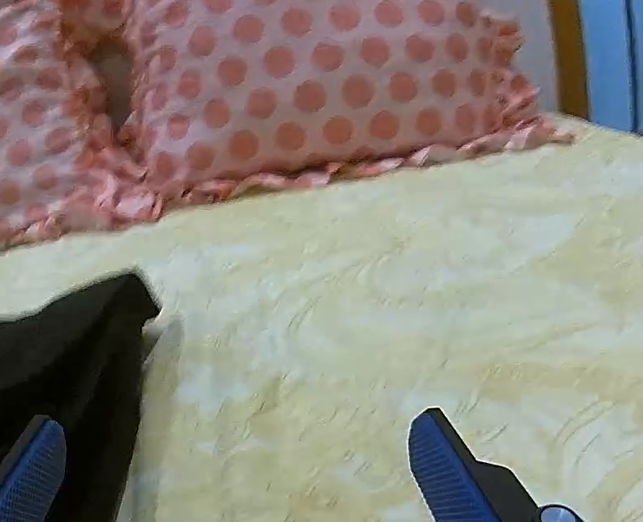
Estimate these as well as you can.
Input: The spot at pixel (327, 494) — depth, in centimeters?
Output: 16.4 cm.
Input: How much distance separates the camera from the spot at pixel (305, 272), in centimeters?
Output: 31.6 cm.
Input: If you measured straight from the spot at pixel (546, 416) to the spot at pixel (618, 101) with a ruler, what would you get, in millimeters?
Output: 1228 mm.
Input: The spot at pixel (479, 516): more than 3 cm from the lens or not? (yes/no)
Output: Yes.
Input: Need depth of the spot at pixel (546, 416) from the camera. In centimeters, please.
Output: 18.2 cm.
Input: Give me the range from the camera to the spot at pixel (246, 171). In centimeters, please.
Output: 47.6 cm.
